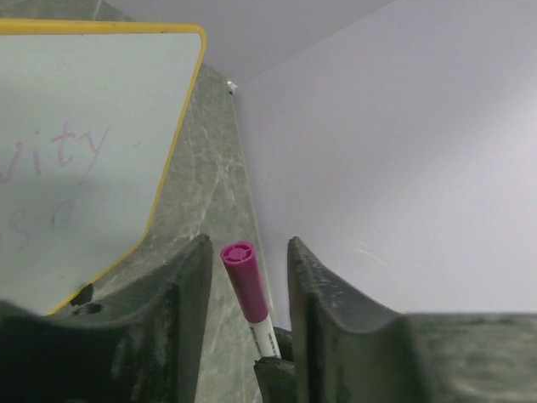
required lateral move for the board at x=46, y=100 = Left.
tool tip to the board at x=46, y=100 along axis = 96 millimetres.
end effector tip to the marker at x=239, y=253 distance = 20 millimetres.
